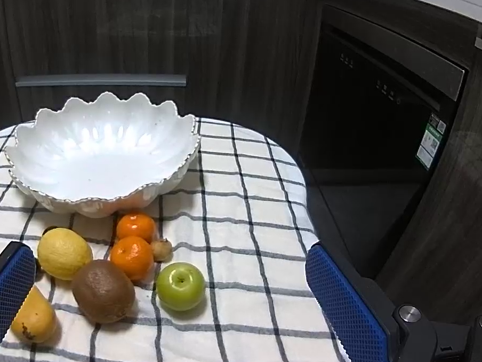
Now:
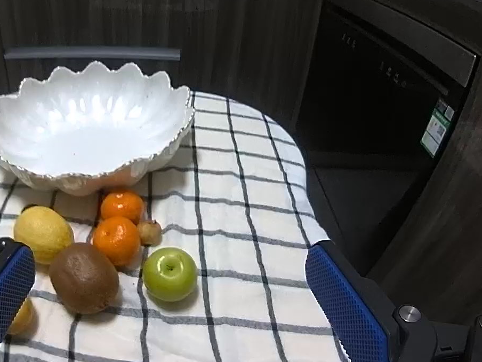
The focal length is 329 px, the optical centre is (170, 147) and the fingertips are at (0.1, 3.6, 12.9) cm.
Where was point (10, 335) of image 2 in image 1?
[35, 343]
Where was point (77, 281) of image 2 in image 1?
[97, 293]
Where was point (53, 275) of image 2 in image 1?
[74, 289]
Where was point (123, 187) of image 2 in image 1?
[136, 210]
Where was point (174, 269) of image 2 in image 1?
[184, 281]
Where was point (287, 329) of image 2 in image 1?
[289, 334]
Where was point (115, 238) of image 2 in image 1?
[131, 255]
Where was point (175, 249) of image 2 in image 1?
[185, 264]
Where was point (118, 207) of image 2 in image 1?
[132, 227]
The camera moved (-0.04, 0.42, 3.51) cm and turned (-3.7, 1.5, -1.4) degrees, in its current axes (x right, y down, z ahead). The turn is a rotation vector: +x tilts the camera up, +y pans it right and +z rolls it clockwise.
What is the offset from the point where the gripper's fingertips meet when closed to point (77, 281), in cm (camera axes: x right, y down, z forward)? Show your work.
Match in image 1: (97, 293)
Lens distortion: too large to triangulate
Depth by eye ~ 24.0 cm
Right of the camera ~ -7.5 cm
Down from the camera ~ 10.8 cm
Offset = (right, down, depth) - fingertips = (-7.5, 10.8, 24.0) - (0.1, 3.6, 12.9) = (-7.6, 7.2, 11.1) cm
Between the fingers? no
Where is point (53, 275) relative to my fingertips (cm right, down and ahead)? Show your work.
Match in image 1: (74, 289)
Lens distortion: too large to triangulate
Depth by eye ~ 25.0 cm
Right of the camera ~ -9.9 cm
Down from the camera ~ 10.8 cm
Offset = (right, down, depth) - fingertips = (-9.9, 10.8, 25.0) - (0.1, 3.6, 12.9) = (-10.0, 7.2, 12.1) cm
Between the fingers? no
